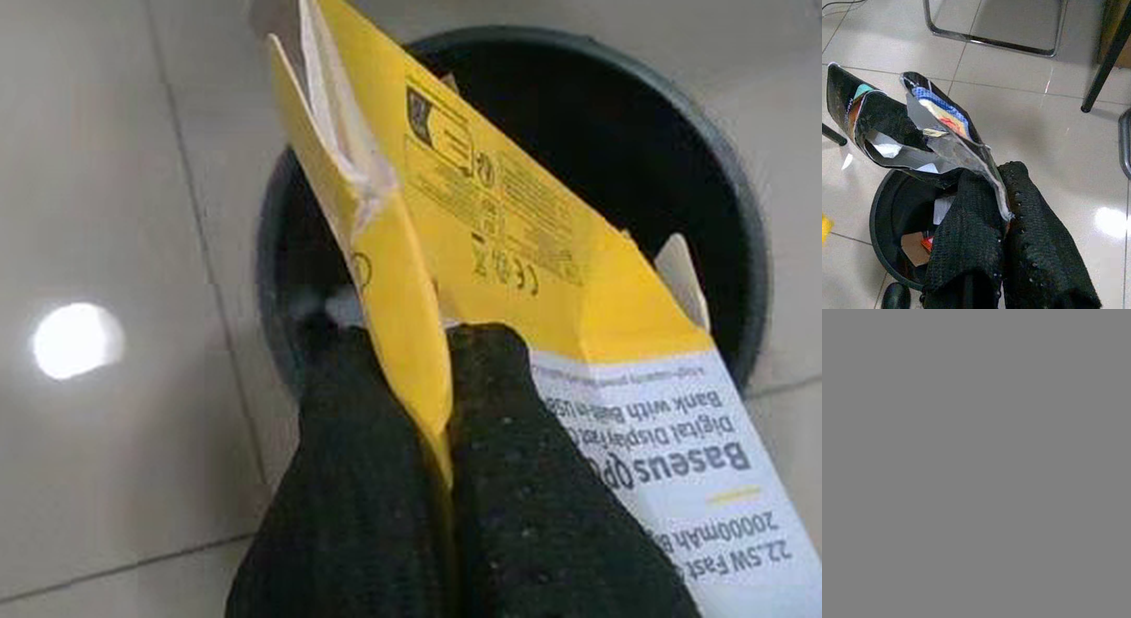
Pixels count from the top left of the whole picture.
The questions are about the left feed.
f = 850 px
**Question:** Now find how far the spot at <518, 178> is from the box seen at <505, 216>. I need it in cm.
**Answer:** 1.4

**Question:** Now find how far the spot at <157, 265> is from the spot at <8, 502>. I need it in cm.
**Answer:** 22.0

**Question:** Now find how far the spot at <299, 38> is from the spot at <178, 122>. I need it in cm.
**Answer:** 63.0

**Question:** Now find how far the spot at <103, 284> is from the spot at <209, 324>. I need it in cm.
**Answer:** 9.4

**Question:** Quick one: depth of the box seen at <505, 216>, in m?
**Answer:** 0.147

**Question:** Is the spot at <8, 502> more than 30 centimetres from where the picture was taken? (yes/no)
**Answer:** yes

